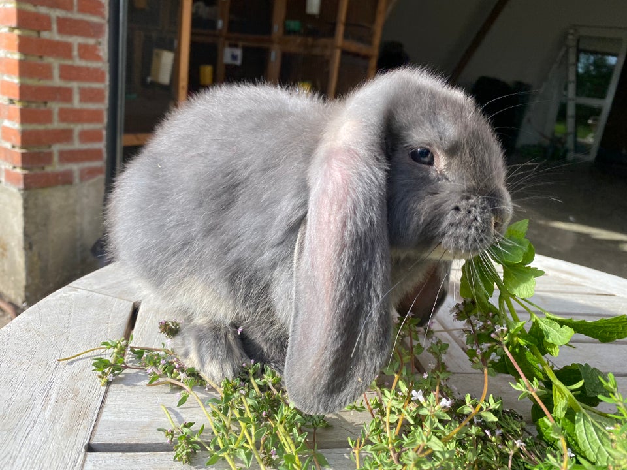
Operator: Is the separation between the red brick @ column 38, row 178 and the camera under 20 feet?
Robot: Yep.
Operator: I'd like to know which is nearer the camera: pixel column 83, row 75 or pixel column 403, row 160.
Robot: Pixel column 403, row 160.
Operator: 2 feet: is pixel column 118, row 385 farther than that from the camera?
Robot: Yep.
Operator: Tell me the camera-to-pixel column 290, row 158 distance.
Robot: 4.4 feet.
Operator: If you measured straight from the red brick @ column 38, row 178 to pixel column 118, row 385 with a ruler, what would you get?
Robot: 3.9 feet.
